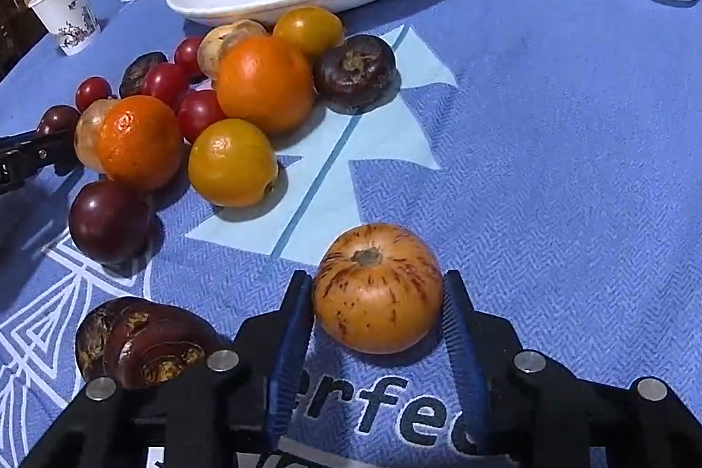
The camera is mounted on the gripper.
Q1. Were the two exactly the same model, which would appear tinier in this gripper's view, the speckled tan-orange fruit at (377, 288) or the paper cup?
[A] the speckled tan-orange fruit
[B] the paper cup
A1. B

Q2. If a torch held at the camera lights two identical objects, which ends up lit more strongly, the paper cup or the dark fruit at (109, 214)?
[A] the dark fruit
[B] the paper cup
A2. A

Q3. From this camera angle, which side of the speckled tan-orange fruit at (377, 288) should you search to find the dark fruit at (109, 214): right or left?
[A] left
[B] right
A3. A

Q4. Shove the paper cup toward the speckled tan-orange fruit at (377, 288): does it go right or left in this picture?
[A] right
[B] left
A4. A

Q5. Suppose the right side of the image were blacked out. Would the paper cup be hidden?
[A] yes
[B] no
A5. B

